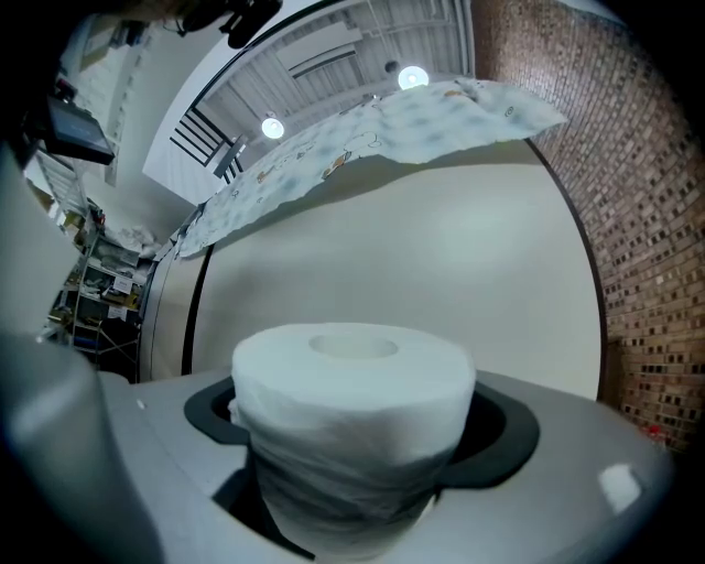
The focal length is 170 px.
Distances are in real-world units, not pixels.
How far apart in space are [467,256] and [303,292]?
212 millimetres

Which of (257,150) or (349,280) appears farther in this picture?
(257,150)

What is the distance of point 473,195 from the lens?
0.165m

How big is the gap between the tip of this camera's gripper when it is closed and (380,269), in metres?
0.117

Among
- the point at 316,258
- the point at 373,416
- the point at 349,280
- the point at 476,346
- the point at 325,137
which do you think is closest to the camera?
the point at 373,416

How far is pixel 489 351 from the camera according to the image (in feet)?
0.396

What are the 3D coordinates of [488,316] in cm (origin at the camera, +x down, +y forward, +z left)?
(3.2, 13.0, -12.8)

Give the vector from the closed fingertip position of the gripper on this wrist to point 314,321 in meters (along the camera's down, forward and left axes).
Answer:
(-0.003, 0.105, 0.044)

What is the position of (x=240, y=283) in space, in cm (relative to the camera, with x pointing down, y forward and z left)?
(0.2, 32.3, 24.7)

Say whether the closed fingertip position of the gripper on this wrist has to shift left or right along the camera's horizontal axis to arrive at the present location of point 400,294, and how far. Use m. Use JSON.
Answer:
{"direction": "right", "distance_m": 0.058}

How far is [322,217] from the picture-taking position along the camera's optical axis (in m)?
0.262

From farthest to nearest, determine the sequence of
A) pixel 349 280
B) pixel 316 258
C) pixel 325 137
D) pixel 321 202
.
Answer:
1. pixel 325 137
2. pixel 321 202
3. pixel 316 258
4. pixel 349 280

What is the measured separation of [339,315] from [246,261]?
28.0 cm

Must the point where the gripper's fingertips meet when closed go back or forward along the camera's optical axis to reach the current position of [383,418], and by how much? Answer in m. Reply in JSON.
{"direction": "back", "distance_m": 0.063}

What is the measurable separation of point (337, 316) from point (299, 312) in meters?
0.065

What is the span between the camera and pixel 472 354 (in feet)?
0.419

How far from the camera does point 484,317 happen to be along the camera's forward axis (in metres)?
0.132

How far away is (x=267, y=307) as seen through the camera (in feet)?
0.856

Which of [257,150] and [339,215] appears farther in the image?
[257,150]

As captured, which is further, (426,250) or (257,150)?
(257,150)

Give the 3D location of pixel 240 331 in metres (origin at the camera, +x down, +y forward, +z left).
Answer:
(0.094, 0.280, 0.219)

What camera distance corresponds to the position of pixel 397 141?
0.223m

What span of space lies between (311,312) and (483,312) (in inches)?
7.86

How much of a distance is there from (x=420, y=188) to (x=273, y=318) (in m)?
0.290

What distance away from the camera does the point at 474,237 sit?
154 mm

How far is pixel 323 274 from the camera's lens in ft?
0.745

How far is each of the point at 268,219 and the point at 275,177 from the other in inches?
5.99
